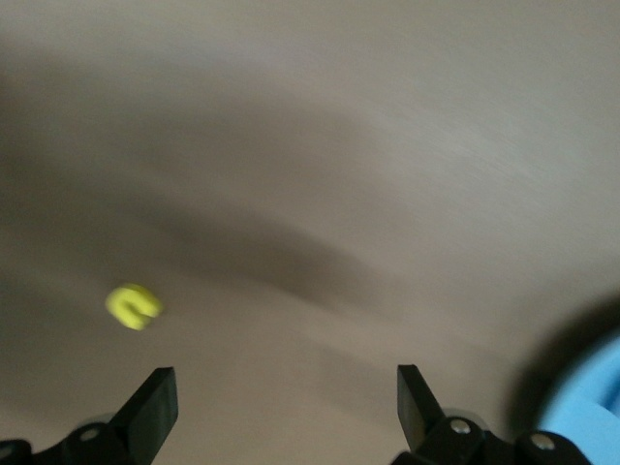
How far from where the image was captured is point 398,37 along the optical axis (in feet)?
0.614

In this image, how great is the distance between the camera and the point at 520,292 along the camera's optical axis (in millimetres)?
217

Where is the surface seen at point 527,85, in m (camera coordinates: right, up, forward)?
(0.110, 0.075, 0.189)

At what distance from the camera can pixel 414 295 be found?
0.223 m

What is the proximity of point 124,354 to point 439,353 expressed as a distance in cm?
20.4

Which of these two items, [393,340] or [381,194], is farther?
[393,340]

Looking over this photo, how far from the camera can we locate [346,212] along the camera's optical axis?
212 millimetres

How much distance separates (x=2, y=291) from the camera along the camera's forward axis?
9.51 inches

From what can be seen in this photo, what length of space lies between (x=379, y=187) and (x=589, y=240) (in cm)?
12.1

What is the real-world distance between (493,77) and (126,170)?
20.5 cm

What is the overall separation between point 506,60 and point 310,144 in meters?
0.107

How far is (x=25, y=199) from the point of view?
0.223 metres

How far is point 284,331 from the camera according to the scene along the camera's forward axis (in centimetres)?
23.5

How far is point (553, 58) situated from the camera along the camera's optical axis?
18.5 centimetres

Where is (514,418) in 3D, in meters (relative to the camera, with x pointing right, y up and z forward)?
(0.130, -0.118, 0.238)

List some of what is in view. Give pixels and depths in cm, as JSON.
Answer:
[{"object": "blue plate", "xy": [591, 408], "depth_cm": 22.4}, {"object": "yellow letter", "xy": [134, 306], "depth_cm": 23.1}]

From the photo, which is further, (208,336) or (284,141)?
(208,336)

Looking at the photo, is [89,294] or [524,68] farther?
[89,294]
